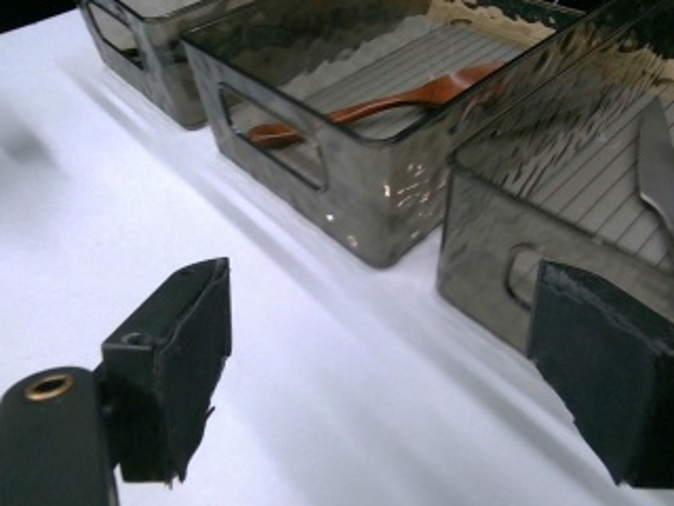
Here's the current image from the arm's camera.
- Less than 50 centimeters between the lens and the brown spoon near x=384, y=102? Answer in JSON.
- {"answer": true}
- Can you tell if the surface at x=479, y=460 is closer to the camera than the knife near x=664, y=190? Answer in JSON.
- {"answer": true}
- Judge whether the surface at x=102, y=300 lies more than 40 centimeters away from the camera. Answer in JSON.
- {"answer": false}
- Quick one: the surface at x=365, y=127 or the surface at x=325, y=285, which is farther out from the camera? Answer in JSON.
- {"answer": "surface at x=365, y=127"}
